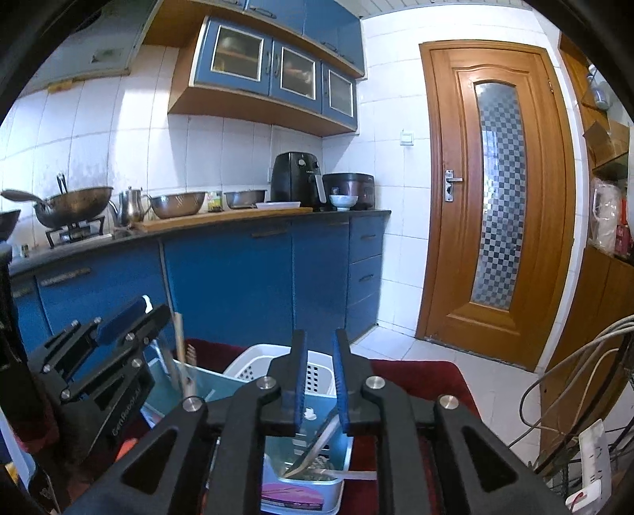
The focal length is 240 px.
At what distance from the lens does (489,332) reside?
114.7cm

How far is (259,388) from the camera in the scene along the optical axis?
0.075 metres

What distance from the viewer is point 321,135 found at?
1548mm

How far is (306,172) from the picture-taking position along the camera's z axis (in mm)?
1112

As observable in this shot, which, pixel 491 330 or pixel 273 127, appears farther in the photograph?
pixel 273 127

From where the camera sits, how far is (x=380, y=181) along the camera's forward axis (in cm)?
142.3

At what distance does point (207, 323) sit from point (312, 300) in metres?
0.495

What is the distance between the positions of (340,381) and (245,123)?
1.426m

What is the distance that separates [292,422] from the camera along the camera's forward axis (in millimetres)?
66

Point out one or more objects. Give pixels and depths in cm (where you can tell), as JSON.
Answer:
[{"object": "caddy", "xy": [214, 384], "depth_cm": 19.2}, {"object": "white perforated basket", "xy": [260, 357], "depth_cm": 32.5}, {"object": "power strip", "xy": [590, 454]}, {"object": "metal fork", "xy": [317, 445], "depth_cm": 16.0}]

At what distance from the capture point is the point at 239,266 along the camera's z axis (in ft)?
2.450

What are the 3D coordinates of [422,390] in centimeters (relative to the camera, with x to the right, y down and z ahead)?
(17.1, 18.8, 33.8)

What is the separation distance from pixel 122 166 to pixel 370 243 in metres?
1.345

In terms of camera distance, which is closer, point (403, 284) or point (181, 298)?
point (181, 298)

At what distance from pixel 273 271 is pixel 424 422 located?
2.698 feet

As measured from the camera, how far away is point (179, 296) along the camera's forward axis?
0.605m

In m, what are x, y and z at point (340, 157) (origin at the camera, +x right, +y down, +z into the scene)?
(0.154, -0.822, 1.557)

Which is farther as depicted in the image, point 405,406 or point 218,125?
point 218,125
